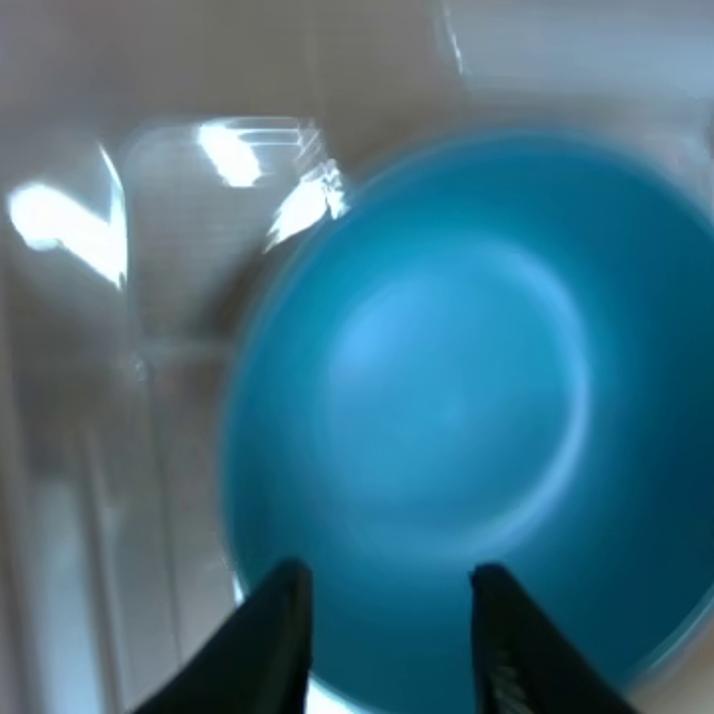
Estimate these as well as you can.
> Report the distance the blue bowl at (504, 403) lies ahead of the fingertips along the gripper's heading. Answer in inches. A rough figure will do. Just the number.
5
> Which way is the blue bowl, left or right of the gripper jaws?
right
